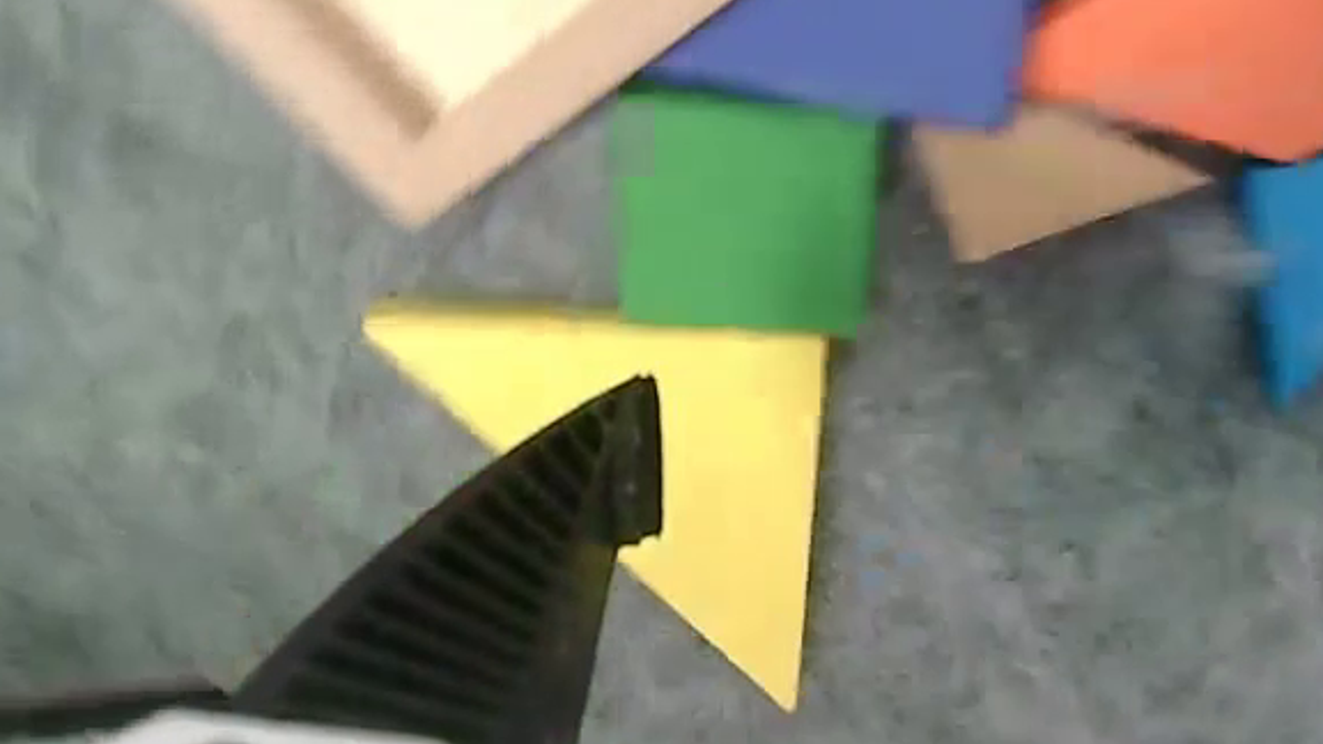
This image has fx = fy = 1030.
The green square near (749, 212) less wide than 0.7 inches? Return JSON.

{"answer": false}

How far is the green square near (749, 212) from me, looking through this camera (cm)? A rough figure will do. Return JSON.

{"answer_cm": 15}

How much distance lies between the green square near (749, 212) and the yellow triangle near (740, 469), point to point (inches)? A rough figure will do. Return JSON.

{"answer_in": 2}

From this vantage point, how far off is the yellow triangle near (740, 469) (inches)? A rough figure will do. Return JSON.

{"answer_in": 7}

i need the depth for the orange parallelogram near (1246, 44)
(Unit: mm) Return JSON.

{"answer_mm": 138}

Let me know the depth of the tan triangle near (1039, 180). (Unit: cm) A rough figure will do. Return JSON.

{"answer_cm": 15}

